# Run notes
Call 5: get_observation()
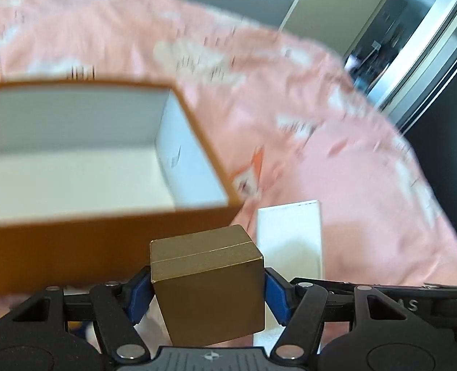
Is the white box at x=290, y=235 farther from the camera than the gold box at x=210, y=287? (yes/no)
Yes
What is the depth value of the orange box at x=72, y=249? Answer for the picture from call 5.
0.172m
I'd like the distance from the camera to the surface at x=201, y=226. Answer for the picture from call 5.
0.227m
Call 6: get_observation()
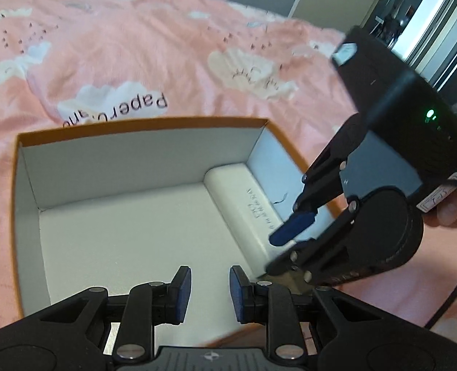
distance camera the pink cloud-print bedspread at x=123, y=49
0.383m
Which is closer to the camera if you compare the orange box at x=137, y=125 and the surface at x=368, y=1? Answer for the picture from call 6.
The orange box at x=137, y=125
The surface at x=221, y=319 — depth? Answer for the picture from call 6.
0.267m
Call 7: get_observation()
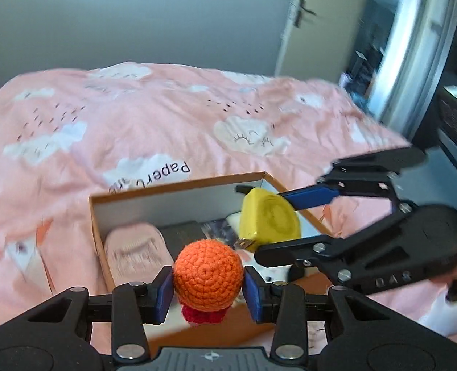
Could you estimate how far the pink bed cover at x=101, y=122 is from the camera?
0.541m
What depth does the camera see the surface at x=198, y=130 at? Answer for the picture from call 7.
0.585m
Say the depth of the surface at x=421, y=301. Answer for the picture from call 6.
0.272m
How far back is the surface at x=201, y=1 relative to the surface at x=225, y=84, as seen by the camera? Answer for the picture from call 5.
1.057m
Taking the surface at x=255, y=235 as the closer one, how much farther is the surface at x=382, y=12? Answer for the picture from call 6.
2.970m
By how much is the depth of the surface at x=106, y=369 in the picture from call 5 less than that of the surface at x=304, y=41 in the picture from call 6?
0.873m
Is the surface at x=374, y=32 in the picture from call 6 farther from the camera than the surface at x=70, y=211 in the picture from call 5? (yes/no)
Yes
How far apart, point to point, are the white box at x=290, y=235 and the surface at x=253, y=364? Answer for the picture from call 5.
0.202m
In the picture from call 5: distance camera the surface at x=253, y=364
0.054m
